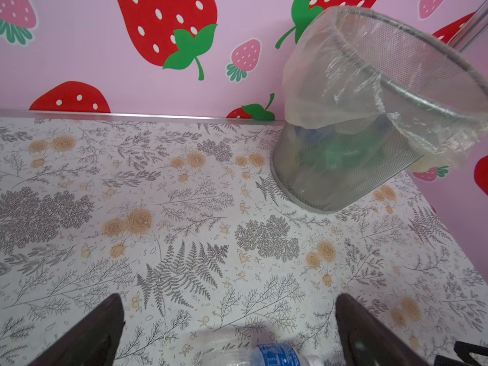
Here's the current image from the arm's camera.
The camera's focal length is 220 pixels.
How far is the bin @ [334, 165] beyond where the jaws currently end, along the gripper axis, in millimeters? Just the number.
281
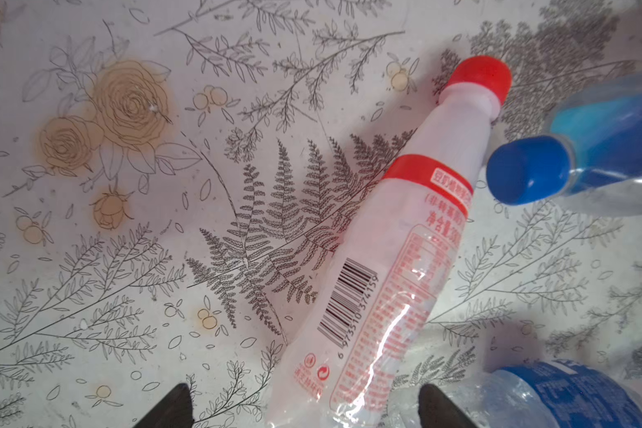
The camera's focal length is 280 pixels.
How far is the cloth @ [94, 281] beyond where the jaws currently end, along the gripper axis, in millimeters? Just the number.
73
